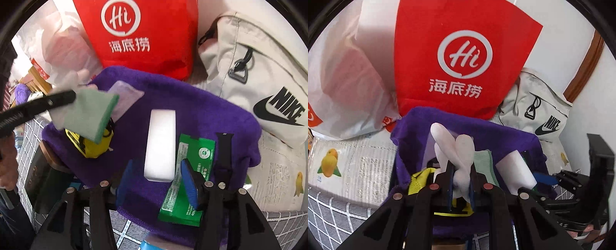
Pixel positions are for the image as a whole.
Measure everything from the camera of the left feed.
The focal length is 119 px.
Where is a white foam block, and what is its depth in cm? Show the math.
Pixel: (160, 146)
Endpoints: (147, 144), (175, 146)
Span in pixels = √((175 − 147)² + (146 − 144)²) = 28 px
True span ≈ 3.0 cm
Distance from the camera = focal length × true span / span in pixels = 119 × 3.0 / 28 = 12.8 cm
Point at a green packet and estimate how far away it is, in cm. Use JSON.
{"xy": [199, 144], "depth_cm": 16.5}
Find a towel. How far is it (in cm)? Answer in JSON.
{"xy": [192, 107], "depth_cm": 19.3}
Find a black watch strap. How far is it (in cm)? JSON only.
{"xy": [224, 152], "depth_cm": 15.5}
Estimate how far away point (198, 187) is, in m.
0.073
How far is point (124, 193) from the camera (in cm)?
8.2
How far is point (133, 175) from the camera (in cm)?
15.6
